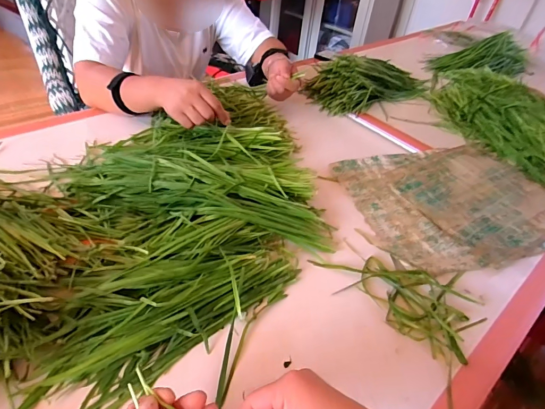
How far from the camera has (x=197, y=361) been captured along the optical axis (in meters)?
0.373

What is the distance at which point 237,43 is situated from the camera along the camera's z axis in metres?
0.967

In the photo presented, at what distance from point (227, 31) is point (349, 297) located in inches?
32.10

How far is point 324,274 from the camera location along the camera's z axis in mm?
467

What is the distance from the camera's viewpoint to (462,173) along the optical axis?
648 mm

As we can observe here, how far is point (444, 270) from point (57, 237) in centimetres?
51.1

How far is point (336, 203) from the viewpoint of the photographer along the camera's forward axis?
0.570 metres

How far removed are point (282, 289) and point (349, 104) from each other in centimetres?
50.4

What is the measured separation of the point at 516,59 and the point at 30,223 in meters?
1.309

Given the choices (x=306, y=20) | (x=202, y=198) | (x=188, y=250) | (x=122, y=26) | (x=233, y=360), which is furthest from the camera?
(x=306, y=20)

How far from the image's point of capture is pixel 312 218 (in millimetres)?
515

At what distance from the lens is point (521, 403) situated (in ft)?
3.558

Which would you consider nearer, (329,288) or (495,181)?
(329,288)

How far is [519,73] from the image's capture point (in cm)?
108.1

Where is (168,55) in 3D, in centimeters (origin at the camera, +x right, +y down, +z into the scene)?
(-26.9, -38.5, 92.0)

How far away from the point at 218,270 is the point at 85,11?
0.645m

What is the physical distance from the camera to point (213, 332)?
39.8 cm

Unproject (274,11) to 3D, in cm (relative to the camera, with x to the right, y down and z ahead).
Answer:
(1.4, -142.1, 263.0)

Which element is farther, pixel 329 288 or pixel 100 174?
pixel 100 174

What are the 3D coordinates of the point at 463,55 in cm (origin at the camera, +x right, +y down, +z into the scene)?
(57.9, -45.2, 108.1)

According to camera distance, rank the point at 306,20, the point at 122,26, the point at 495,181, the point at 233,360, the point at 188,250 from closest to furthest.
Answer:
the point at 233,360 < the point at 188,250 < the point at 495,181 < the point at 122,26 < the point at 306,20

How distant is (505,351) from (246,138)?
47.2 centimetres

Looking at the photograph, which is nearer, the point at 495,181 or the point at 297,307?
the point at 297,307
